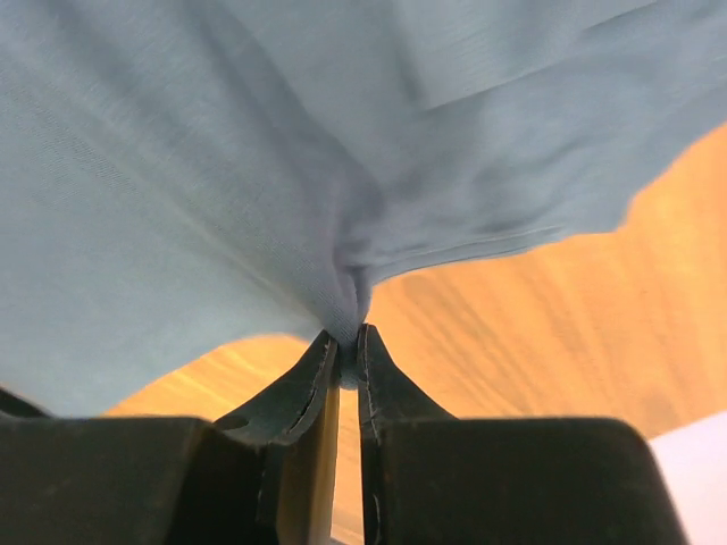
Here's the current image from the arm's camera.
<question>Between the point at x=50, y=292 and the point at x=183, y=100, which is nearer the lens? Answer in a sentence.</question>
<answer>The point at x=183, y=100 and the point at x=50, y=292 differ in depth, and the closer of them is the point at x=183, y=100.</answer>
<question>Between the point at x=182, y=242 and the point at x=579, y=405, which is nearer the lens? Answer in a sentence.</question>
<answer>The point at x=579, y=405 and the point at x=182, y=242 differ in depth, and the closer of them is the point at x=182, y=242.</answer>
<question>Between the point at x=277, y=362 and the point at x=403, y=212, which is nearer the lens? Answer in a sentence.</question>
<answer>The point at x=403, y=212 and the point at x=277, y=362 differ in depth, and the closer of them is the point at x=403, y=212.</answer>
<question>What is the depth value of the point at x=348, y=366? Report lengths in mm. Answer in a sentence.</question>
<answer>The picture puts the point at x=348, y=366 at a depth of 121 mm.</answer>
<question>Roughly how far is the point at x=348, y=366 from the point at x=182, y=242 in the actual scene? Report lengths in mm. Answer in a sentence.</question>
<answer>Between the point at x=348, y=366 and the point at x=182, y=242, the distance is 92 mm.</answer>
